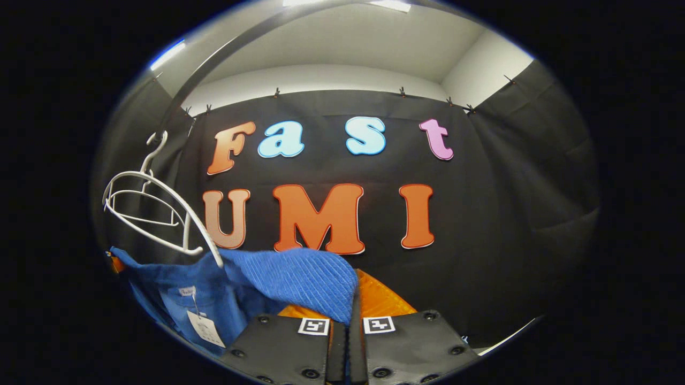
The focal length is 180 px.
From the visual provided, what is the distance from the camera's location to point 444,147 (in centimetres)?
79.6

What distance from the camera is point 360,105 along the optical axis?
0.87m

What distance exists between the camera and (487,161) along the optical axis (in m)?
0.78

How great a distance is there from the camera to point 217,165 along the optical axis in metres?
0.76

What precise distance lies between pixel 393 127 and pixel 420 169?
0.30m

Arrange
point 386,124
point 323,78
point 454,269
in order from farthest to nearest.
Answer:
point 323,78, point 386,124, point 454,269

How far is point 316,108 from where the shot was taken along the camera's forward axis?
861 mm

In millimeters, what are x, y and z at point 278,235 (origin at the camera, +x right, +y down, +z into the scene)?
(-289, 194, 694)

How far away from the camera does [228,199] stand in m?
0.72

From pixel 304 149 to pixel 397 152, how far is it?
459 millimetres

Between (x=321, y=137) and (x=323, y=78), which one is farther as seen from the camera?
(x=323, y=78)

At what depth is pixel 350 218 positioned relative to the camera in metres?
0.71

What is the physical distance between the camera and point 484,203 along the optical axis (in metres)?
0.72

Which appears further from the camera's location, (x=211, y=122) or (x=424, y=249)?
(x=211, y=122)

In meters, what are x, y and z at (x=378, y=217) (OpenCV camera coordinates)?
(0.150, 0.104, 0.715)

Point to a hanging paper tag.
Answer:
(205, 328)

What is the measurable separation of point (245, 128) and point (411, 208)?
3.396 ft

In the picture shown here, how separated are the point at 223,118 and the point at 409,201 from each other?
4.241ft
